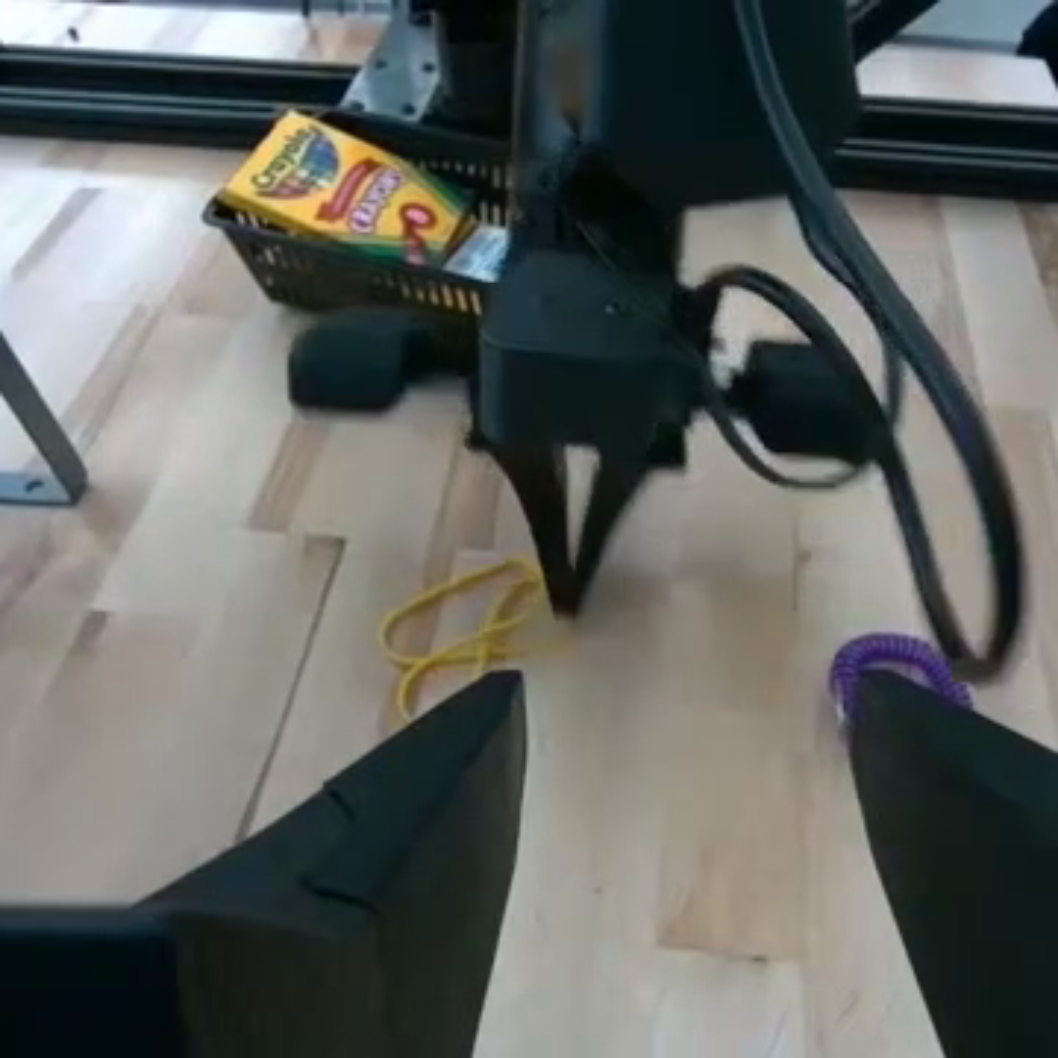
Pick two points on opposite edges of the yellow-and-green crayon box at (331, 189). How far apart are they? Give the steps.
True span ≈ 10.0 cm
Edges: (252, 152), (454, 248)
Span in pixels = √((454 − 252)² + (248 − 152)²) = 224 px
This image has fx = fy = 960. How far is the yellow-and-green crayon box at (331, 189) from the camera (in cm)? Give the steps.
Distance = focal length × true span ÷ span in pixels = 960 × 10.0 ÷ 224 = 42.9 cm
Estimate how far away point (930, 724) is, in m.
0.090
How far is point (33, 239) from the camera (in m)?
0.495
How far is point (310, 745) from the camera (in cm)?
31.9
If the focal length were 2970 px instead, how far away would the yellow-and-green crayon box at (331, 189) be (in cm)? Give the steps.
Distance = focal length × true span ÷ span in pixels = 2970 × 10.0 ÷ 224 = 132.6 cm
